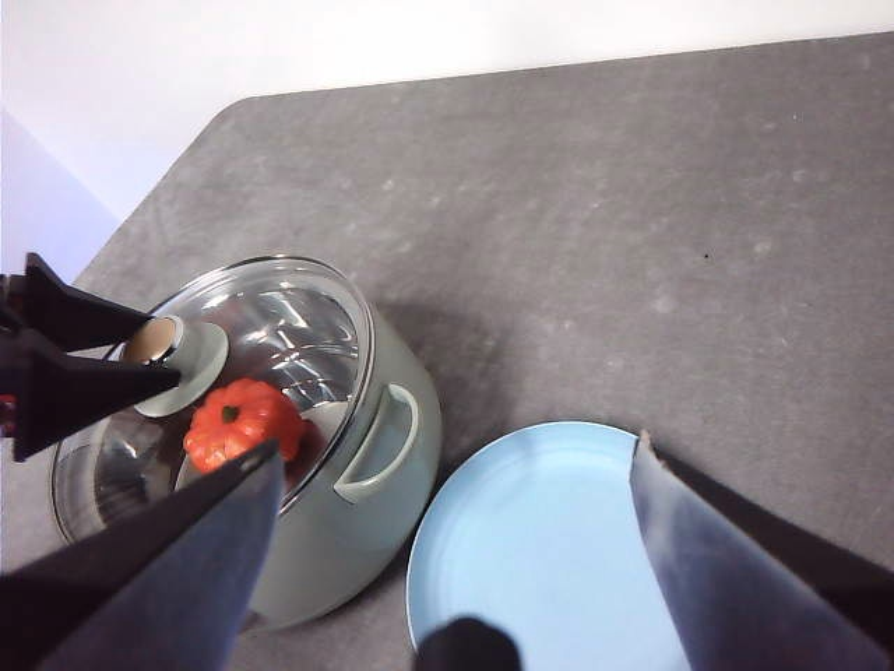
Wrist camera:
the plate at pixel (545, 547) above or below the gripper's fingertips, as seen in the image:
below
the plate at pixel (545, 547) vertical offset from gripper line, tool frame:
down 0.209 m
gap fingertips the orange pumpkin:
0.336 m
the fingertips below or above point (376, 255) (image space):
below
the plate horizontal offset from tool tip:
right 0.058 m
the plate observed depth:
0.416 m
